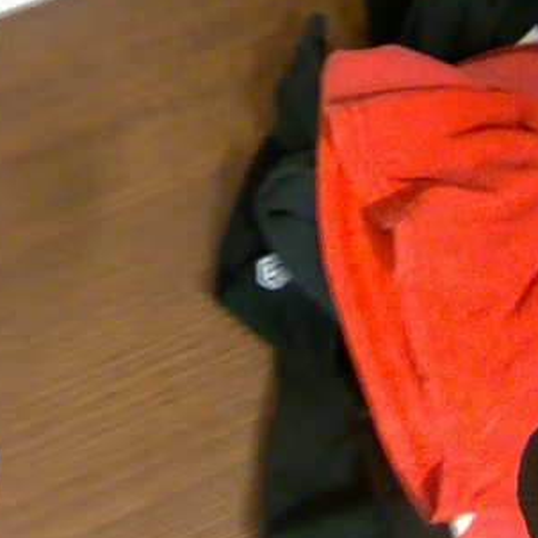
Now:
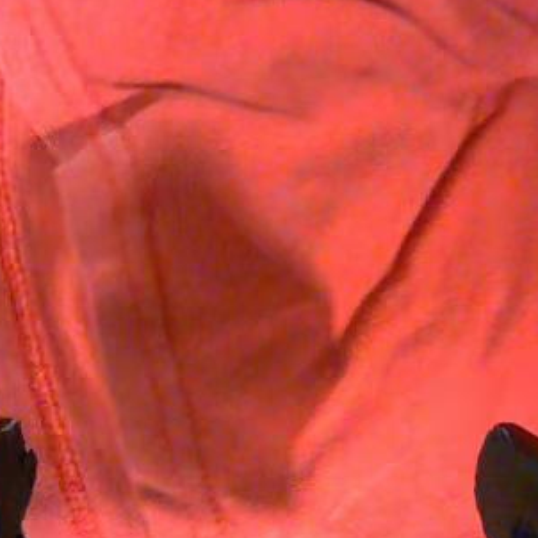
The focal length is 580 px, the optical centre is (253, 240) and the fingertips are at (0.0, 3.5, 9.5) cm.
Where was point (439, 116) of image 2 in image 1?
out of view
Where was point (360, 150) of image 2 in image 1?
[522, 206]
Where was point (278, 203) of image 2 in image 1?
[482, 236]
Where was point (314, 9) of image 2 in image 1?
[495, 136]
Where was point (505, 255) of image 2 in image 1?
out of view
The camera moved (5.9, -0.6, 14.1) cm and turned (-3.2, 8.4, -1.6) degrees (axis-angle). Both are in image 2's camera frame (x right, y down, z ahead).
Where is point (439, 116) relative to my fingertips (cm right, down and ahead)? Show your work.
In image 1: out of view, so can't triangulate
Estimated depth ≈ 14.7 cm
Right of the camera = (x − centre x) × depth ÷ focal length = (439 − 253) × 14.7 ÷ 580 = 4.7 cm
Down from the camera = (y − centre y) × depth ÷ focal length = (116 − 240) × 14.7 ÷ 580 = -3.1 cm
Offset = (right, down, depth) − fingertips = (4.7, -3.1, 14.7) − (0.0, 3.5, 9.5) = (4.7, -6.6, 5.2) cm
Would the fingertips close on that exact spot? no
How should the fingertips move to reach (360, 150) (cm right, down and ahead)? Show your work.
In image 1: (522, 206)
Lens distortion: small
With the camera's turn undone = (522, 206) rotated by (3.2, -8.4, 1.6) degrees = (427, 182)
Disparity in x = 427 − 360 = 67 px
Pixels from centre = 427 − 253 = 174 px
Depth = (focal length × move right − pixels from centre × move ahead) ÷ disparity = (580 × 5.9 − 174 × 14.1) ÷ 67 = (3422 − 2453.4) ÷ 67 = 968.6 ÷ 67 = 14.5 cm
Right of the camera = (x − centre x) × depth ÷ focal length = (360 − 253) × 14.5 ÷ 580 = 2.7 cm
Down from the camera = (y − centre y) × depth ÷ focal length = (150 − 240) × 14.5 ÷ 580 = -2.2 cm
Offset = (right, down, depth) − fingertips = (2.7, -2.2, 14.5) − (0.0, 3.5, 9.5) = (2.7, -5.7, 5.0) cm
Would the fingertips close on that exact spot? no
